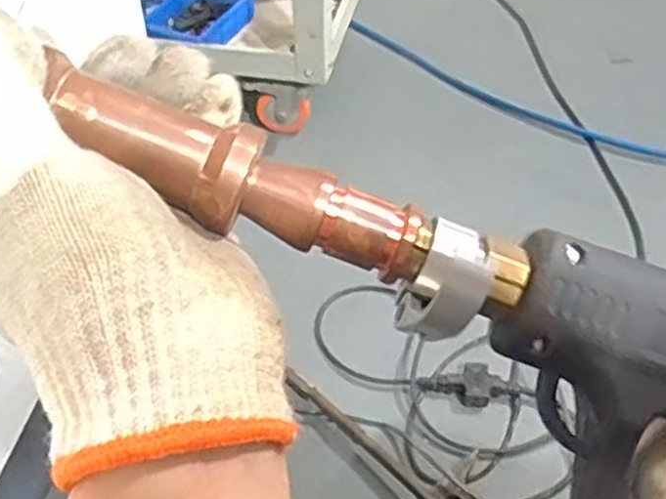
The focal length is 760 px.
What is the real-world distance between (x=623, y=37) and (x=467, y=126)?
21.24 inches

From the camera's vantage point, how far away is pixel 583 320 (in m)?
0.253

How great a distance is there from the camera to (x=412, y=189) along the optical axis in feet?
5.013

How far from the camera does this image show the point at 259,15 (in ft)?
5.083

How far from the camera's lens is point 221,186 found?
0.241 m

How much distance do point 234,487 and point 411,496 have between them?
82.0cm

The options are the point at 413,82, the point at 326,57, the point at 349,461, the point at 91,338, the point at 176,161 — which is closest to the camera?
the point at 91,338

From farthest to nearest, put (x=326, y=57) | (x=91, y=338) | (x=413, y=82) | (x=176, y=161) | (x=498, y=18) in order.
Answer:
(x=498, y=18) → (x=413, y=82) → (x=326, y=57) → (x=176, y=161) → (x=91, y=338)

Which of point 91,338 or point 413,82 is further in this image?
point 413,82

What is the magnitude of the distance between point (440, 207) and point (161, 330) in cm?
135.9

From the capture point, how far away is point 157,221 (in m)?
0.193

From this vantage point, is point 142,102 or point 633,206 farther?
point 633,206

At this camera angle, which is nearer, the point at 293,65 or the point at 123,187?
the point at 123,187

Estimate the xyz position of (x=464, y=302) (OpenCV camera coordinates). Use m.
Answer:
(0.041, 0.017, 0.242)

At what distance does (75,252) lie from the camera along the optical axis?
177mm

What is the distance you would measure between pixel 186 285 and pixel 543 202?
1.317 meters

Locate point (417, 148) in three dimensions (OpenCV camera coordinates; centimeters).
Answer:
(16.1, -19.3, 148.1)

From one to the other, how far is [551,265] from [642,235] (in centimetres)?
122.1

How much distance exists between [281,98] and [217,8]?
253mm

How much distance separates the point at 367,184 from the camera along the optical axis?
60.66 inches

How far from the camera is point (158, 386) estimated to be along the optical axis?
0.182 metres

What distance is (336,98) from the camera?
145.1 centimetres

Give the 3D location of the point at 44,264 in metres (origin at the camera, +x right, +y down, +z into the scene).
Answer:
(-0.069, 0.003, 0.178)
